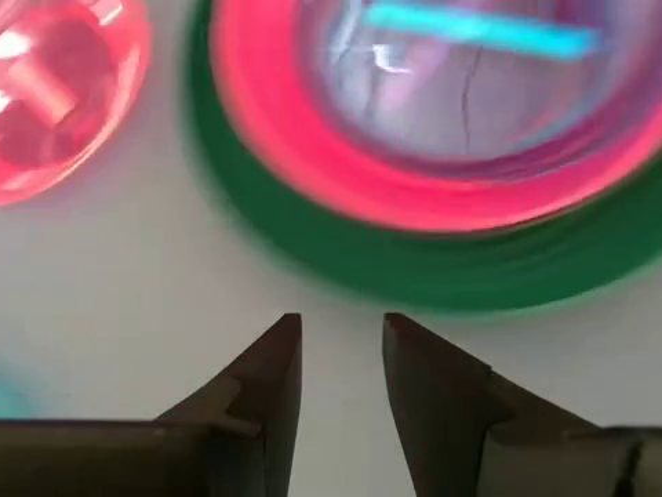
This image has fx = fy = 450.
Prompt: gripper to the big green plate near 533,267: go left or go right?
(A) left
(B) right
Response: (B) right

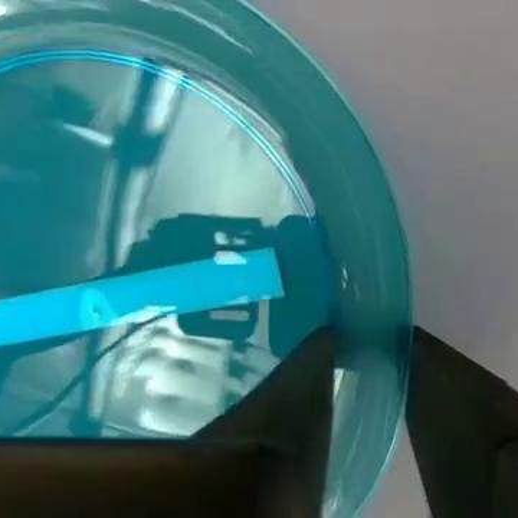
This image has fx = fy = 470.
Prompt: gripper to the blue plate near 130,220: go left or go right?
(A) right
(B) left
Response: (B) left

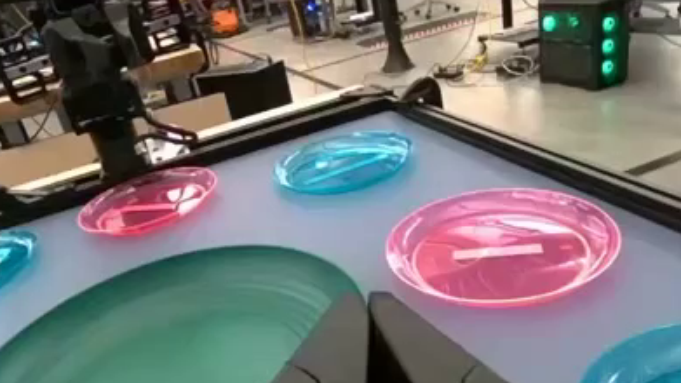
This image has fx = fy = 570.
Prompt: gripper to the big green plate near 155,354: go left or go right?
(A) right
(B) left
Response: (B) left

